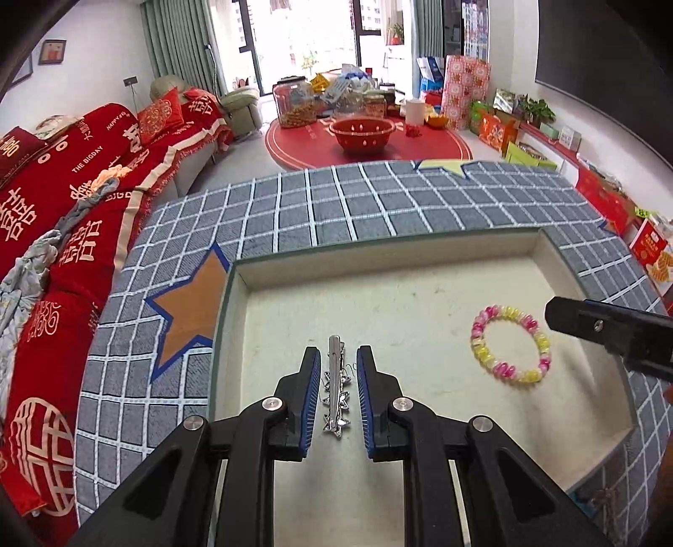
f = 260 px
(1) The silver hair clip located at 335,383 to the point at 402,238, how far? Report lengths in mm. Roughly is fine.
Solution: 121 mm
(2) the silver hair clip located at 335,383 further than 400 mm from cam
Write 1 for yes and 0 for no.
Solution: 0
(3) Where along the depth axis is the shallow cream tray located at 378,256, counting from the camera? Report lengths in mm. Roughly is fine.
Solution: 205 mm
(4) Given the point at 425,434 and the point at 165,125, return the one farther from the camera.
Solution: The point at 165,125
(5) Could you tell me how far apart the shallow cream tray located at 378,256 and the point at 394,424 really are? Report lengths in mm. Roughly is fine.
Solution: 151 mm
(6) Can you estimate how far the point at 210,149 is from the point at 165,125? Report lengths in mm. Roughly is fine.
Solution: 429 mm
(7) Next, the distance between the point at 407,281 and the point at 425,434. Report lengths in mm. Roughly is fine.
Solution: 157 mm
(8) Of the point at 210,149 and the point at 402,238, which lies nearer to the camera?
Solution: The point at 402,238
